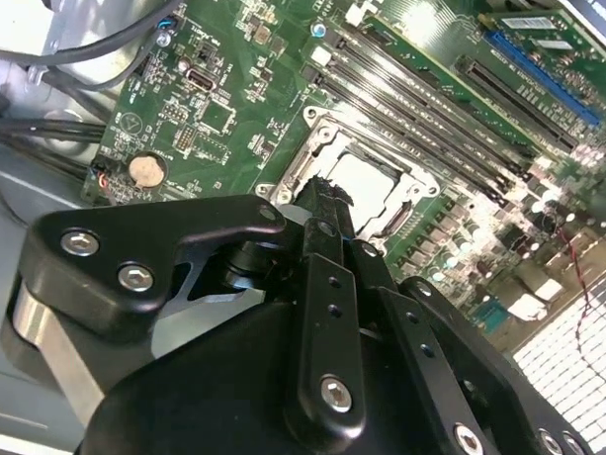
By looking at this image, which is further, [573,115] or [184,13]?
[573,115]

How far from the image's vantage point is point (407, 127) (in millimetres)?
231

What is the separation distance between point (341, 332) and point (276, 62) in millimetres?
174

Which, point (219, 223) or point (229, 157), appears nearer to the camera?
point (219, 223)

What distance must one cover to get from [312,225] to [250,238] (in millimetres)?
26

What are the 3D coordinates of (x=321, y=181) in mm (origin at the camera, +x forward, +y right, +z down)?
(163, 8, -19)

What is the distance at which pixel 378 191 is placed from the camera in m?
0.24

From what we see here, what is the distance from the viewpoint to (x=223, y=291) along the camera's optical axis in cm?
10.6

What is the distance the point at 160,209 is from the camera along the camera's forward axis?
0.09m

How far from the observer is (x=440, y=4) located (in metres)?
0.20

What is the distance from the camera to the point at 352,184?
240 millimetres

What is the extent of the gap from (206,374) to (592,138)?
279 mm

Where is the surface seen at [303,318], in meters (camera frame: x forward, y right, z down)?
(0.077, 0.000, 0.018)

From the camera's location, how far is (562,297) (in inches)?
10.56

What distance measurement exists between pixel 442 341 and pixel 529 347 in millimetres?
216

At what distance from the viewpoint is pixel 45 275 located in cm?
6.5

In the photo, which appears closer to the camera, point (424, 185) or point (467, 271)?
point (424, 185)

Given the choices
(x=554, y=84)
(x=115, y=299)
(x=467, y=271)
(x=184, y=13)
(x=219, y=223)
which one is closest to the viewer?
(x=115, y=299)

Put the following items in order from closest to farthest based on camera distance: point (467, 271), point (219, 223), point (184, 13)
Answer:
point (219, 223) < point (184, 13) < point (467, 271)

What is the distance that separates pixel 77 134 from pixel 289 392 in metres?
0.23

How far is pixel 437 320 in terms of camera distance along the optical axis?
0.353ft

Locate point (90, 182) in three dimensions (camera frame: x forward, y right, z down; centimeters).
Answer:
(23.6, -13.0, -2.8)

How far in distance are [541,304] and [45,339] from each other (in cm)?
29.3
